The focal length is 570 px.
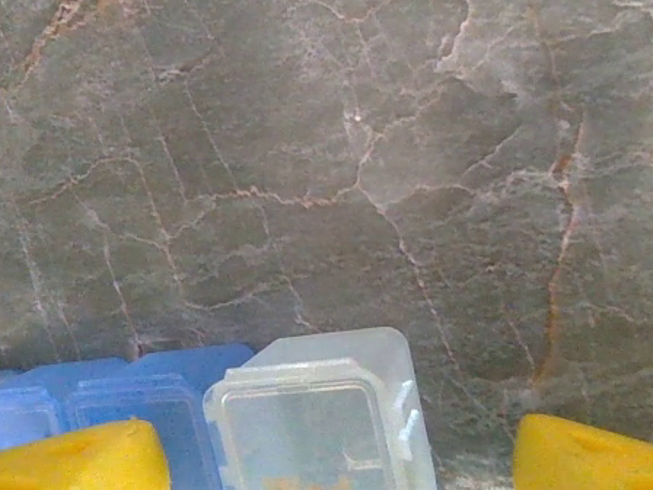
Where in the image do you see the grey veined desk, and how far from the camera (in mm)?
[296,102], 97 mm

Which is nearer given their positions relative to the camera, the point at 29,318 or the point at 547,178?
the point at 547,178

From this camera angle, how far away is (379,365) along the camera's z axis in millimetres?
79

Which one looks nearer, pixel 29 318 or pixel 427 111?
pixel 427 111

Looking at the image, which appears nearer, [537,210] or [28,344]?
[537,210]

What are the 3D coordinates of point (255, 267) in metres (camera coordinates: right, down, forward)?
(-0.013, 0.004, 0.105)

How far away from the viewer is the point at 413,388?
0.312ft

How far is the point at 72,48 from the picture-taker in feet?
0.358

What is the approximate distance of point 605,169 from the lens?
8.3 centimetres

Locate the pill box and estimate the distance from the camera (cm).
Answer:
(311, 452), 8.0 cm

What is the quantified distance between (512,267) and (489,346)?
0.014 metres

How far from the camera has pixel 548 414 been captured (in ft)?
0.298

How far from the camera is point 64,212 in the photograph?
117 millimetres

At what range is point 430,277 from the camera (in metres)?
0.095

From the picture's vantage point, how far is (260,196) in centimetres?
10.2

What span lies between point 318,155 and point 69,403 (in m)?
0.058

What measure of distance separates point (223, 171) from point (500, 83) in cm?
5.0

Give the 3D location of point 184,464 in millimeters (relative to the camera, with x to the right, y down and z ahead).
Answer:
(-23, 35, 93)

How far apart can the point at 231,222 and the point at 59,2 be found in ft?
0.179
